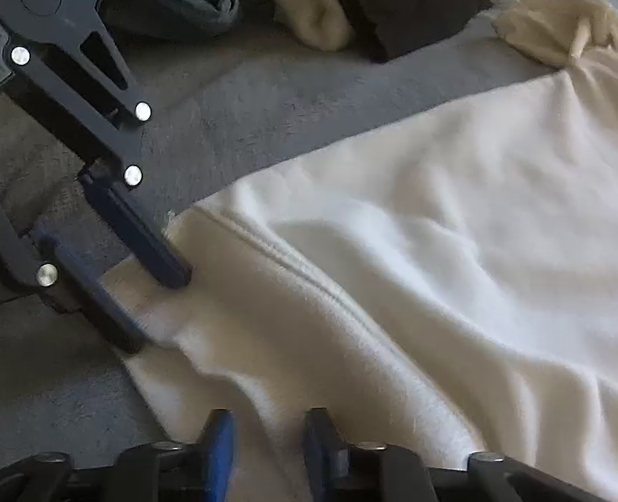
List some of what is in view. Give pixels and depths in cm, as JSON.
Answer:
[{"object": "hem", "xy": [275, 434], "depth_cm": 15.9}]

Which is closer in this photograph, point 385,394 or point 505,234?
point 385,394

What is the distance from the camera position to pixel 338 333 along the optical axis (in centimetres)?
17.2

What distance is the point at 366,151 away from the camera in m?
0.281

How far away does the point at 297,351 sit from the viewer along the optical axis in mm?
180

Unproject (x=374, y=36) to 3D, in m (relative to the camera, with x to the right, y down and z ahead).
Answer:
(0.051, -0.164, 0.385)

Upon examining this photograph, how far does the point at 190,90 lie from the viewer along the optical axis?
34.0 centimetres

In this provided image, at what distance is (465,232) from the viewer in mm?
240

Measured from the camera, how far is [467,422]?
158 mm

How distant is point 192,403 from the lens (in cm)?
17.8

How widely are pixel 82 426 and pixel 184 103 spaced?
22.1cm

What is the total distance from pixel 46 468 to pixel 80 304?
10.9 centimetres

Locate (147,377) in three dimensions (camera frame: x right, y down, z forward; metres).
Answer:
(-0.059, 0.046, 0.187)

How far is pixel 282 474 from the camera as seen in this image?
15.5cm

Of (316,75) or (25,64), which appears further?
(316,75)

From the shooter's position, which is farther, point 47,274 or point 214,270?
point 214,270

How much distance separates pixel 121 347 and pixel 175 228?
0.062 metres

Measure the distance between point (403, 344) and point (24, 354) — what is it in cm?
15.0
